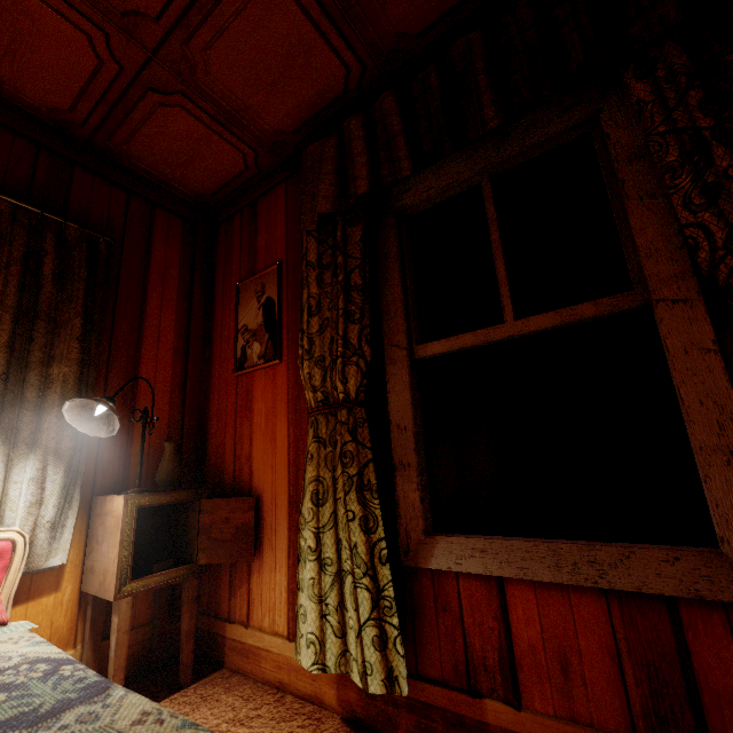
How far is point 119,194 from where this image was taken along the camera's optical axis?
234 centimetres

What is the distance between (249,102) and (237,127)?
0.61 feet

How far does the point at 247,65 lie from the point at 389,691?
2739mm

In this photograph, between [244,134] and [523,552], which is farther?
[244,134]

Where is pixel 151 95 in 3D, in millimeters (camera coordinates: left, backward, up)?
(1132, -1932, 1428)

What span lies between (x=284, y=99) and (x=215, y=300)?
1.32 m

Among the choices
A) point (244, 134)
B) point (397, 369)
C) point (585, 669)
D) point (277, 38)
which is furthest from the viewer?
point (244, 134)

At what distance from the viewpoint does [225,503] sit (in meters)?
1.96

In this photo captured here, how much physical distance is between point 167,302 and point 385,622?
225 cm

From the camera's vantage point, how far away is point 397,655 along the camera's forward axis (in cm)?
126

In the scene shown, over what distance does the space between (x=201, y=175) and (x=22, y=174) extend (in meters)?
0.92

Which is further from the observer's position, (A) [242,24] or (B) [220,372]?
(B) [220,372]

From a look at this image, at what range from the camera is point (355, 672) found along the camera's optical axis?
1.33 metres

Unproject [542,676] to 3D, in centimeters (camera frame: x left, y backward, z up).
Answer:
(-54, -113, -96)

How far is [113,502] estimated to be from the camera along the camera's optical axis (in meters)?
1.74

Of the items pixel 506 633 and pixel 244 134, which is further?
pixel 244 134

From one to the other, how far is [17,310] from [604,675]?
8.79 ft

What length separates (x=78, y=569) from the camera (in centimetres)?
181

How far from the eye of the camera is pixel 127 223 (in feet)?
7.69

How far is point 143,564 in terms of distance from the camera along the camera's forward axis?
178 cm

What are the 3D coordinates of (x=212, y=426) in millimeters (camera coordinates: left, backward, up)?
(993, -2363, -388)

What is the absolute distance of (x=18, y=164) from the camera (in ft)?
6.36

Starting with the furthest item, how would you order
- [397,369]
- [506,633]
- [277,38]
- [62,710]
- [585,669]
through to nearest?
1. [277,38]
2. [397,369]
3. [506,633]
4. [585,669]
5. [62,710]
